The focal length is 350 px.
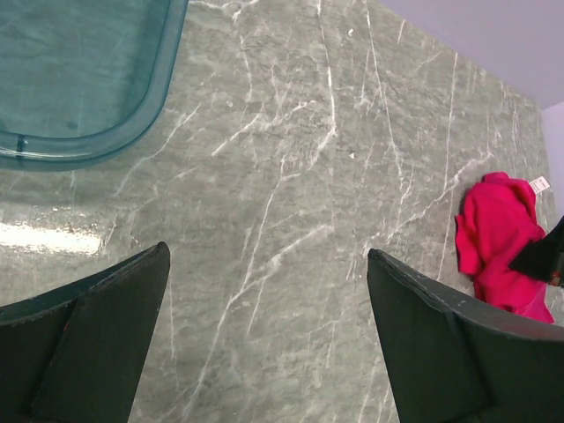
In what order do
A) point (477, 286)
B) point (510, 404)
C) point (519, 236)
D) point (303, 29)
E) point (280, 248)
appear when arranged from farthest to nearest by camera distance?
point (477, 286) > point (519, 236) > point (303, 29) > point (280, 248) > point (510, 404)

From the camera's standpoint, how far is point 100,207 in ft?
0.966

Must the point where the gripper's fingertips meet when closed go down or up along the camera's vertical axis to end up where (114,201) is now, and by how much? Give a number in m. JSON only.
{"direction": "up", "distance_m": 0.029}

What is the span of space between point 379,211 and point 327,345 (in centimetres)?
18.9

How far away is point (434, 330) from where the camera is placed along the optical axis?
0.084 m

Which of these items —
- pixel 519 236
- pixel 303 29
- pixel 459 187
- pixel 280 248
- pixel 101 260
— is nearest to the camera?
pixel 101 260

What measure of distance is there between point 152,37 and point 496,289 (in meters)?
0.564

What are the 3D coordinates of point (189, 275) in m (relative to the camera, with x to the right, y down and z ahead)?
(-0.086, 0.058, 0.322)

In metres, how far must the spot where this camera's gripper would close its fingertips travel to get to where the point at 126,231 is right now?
0.200

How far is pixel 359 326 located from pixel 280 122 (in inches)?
10.29

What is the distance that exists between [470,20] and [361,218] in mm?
438

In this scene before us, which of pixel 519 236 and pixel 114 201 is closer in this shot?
pixel 114 201

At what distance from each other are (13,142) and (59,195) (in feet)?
0.290

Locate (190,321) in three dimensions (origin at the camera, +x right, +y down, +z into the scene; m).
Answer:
(-0.082, 0.098, 0.314)

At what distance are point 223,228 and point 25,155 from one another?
0.592ft

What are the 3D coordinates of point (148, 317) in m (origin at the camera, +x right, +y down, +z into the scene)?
(-0.049, 0.039, 0.128)

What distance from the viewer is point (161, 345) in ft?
0.977

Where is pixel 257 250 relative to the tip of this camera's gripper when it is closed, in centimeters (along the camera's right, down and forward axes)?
(-1.8, 2.1, 21.3)

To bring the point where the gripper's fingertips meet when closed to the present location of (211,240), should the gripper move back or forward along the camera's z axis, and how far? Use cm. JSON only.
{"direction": "forward", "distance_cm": 19.0}

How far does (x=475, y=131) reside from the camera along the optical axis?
2.107ft

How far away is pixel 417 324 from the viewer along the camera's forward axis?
95 millimetres

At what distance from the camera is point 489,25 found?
0.608 m

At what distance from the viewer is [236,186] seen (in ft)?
1.196

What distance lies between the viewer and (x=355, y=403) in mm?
388

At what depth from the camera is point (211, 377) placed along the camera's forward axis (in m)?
0.314

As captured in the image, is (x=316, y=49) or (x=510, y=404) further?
(x=316, y=49)

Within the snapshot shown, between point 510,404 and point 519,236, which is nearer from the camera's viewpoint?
point 510,404
